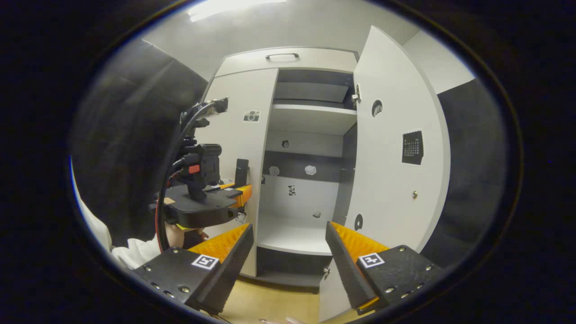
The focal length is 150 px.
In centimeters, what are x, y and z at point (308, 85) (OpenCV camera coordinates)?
(7.3, -33.9, 46.0)

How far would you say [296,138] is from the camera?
2.152 feet

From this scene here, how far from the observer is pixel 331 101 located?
0.572 metres

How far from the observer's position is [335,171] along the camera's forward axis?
2.001 ft

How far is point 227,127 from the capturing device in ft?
1.149

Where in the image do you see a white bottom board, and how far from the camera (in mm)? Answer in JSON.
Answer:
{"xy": [292, 234], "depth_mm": 469}

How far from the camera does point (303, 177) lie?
2.121ft

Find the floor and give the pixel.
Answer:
[270, 301]

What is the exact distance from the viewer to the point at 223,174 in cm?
34.6

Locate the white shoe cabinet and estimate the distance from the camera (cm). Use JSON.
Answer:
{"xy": [288, 58], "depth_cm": 35.6}

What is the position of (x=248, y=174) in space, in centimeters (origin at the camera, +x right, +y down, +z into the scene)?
(-9.7, 2.5, 33.4)

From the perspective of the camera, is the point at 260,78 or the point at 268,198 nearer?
the point at 260,78

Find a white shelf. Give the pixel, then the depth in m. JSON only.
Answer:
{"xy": [310, 117], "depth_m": 0.416}

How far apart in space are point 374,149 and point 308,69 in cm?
34.8

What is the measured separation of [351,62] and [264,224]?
74.2cm

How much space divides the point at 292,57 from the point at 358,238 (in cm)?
55.0

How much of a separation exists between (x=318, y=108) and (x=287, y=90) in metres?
0.261

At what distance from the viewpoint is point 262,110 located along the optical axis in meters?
0.339

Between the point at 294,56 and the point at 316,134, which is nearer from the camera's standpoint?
the point at 294,56

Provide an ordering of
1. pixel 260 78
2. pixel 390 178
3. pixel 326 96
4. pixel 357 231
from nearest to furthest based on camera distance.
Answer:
pixel 390 178, pixel 357 231, pixel 260 78, pixel 326 96

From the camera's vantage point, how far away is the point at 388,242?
124mm
